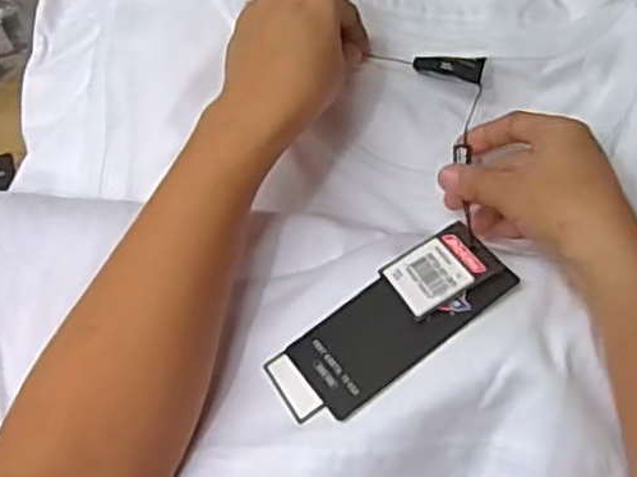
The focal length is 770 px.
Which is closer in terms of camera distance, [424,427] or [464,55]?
[424,427]

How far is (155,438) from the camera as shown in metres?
0.335

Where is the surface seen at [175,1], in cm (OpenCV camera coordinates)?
(-8.3, -13.7, 44.6)

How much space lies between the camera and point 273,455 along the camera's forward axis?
345 millimetres

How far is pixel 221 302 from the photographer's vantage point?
36.1 centimetres

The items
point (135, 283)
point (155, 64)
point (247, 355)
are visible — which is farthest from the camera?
point (155, 64)

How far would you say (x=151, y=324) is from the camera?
0.337m

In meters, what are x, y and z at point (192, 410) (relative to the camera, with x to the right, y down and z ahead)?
(-0.058, 0.078, 0.353)

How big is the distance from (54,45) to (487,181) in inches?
11.42

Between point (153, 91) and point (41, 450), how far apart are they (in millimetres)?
214

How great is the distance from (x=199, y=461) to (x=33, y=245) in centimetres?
12.9

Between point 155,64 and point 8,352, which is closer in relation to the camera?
point 8,352

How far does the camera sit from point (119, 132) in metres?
0.437

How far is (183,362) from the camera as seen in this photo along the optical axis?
0.346m

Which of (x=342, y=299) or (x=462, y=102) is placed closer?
(x=342, y=299)

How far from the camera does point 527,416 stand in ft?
1.151

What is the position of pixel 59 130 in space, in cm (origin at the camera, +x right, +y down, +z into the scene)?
(-15.0, -6.3, 44.8)

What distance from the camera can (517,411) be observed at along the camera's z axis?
352 millimetres

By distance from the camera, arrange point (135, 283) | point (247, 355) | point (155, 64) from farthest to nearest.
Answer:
1. point (155, 64)
2. point (247, 355)
3. point (135, 283)

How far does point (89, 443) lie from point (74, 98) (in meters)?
0.215

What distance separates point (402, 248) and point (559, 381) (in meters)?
0.101

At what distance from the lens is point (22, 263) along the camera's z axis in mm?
366

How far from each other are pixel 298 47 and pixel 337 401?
6.56 inches
